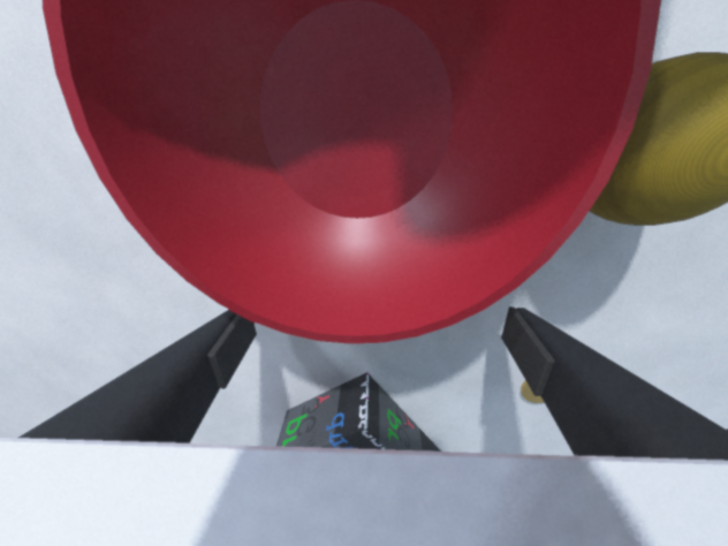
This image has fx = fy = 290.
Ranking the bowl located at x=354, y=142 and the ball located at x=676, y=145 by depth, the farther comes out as the bowl.
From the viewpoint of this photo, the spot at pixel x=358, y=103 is 8.6 cm away.
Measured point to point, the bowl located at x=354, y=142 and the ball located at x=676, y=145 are 7.6 cm apart.
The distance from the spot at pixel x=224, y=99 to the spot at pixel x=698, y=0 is 13.0 cm.
